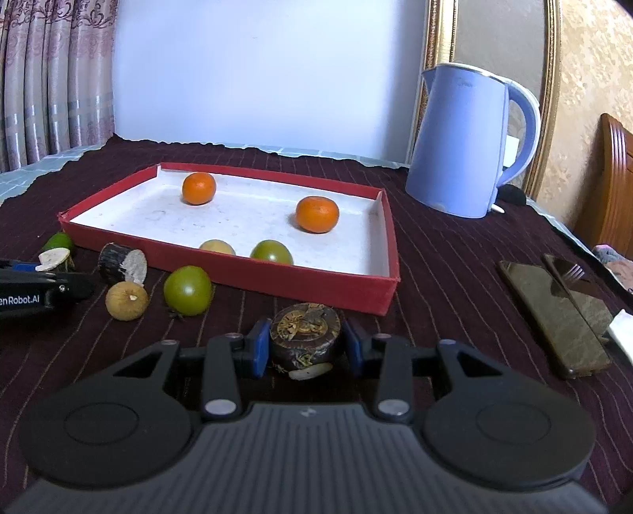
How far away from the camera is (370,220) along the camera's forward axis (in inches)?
13.43

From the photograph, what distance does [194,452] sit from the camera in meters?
0.042

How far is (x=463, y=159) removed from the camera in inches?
14.88

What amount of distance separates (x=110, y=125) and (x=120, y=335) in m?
1.289

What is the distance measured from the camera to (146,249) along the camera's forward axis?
0.209m

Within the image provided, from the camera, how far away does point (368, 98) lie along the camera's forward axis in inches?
30.89

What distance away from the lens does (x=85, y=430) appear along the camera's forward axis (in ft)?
0.128

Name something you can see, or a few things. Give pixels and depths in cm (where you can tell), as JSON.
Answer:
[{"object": "blue kettle", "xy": [471, 142], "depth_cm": 36.5}, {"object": "wooden chair", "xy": [609, 186]}]

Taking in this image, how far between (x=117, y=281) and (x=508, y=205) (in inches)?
24.58

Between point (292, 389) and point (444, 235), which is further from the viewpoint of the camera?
point (444, 235)

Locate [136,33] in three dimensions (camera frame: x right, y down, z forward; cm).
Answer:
(-70.1, -89.3, 78.9)

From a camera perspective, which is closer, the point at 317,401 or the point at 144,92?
the point at 317,401

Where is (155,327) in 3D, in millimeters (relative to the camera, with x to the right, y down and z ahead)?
(-103, 50, 174)

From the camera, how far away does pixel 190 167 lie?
37.5 cm

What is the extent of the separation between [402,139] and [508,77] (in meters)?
0.391

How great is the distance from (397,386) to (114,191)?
37.0cm

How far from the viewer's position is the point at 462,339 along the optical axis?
0.187 m

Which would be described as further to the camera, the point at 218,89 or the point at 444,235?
the point at 218,89
